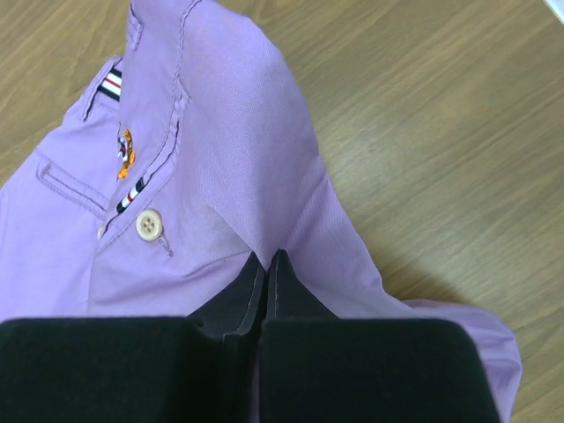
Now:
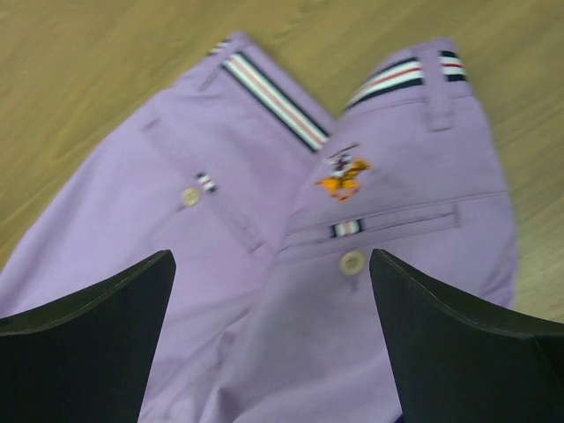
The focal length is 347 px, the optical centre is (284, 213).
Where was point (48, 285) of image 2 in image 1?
out of view
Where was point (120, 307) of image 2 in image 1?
on the gripper
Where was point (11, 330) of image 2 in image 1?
on the gripper
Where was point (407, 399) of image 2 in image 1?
on the gripper
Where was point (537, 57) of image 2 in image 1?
[461, 98]
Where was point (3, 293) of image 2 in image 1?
out of view
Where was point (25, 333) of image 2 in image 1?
on the gripper
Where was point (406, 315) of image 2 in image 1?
on the gripper
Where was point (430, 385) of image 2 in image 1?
on the gripper
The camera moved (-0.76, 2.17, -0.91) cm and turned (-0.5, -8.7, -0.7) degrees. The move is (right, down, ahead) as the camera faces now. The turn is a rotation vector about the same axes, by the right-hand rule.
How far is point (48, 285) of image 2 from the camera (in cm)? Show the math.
Same point in image 1: out of view, so can't triangulate
Depth by eye ≈ 32.1 cm
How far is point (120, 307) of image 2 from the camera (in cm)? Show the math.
Same point in image 1: it moves with the camera, so can't triangulate
Depth by eye ≈ 10.2 cm
